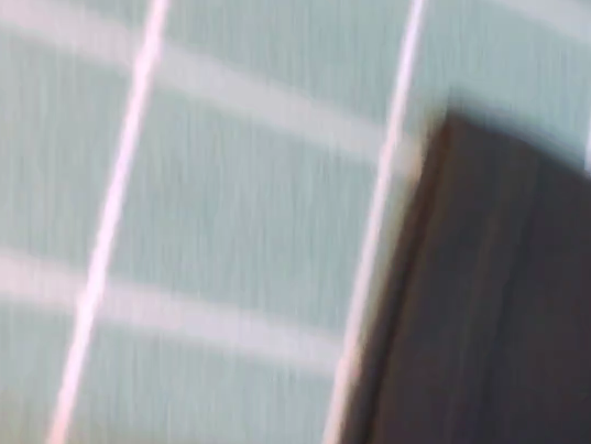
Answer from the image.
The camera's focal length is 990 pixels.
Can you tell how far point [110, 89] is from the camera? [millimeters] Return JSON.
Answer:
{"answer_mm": 176}
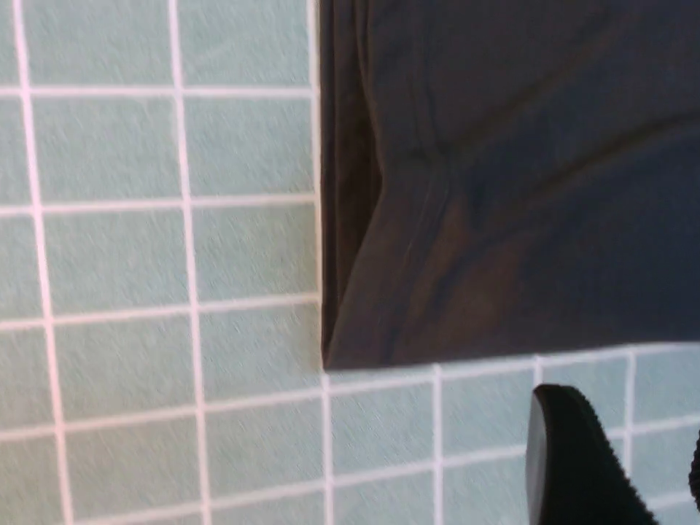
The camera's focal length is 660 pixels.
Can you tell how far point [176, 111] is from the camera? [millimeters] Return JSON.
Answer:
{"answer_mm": 234}
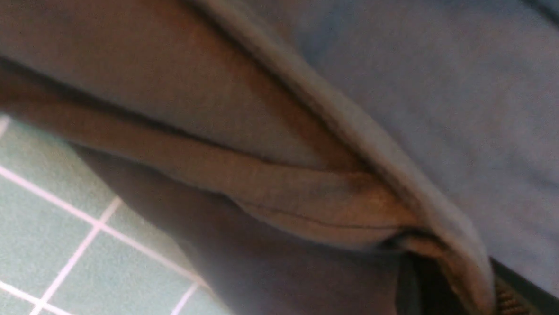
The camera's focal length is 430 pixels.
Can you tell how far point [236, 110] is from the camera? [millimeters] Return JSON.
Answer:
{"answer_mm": 144}
